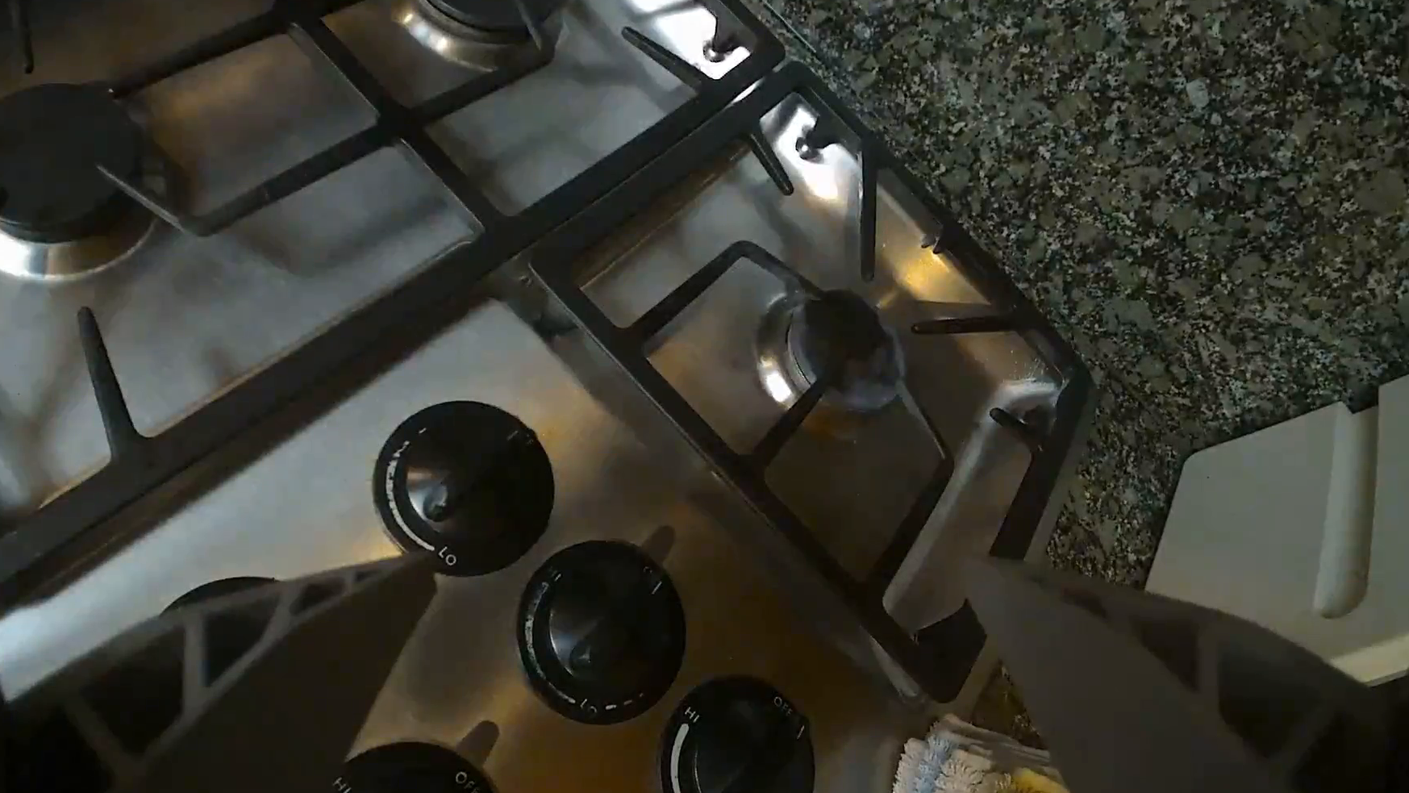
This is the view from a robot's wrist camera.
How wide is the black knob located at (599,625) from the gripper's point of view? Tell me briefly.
About 6.7cm.

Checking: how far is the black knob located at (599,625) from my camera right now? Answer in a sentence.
It's roughly 28.7cm from the lens.

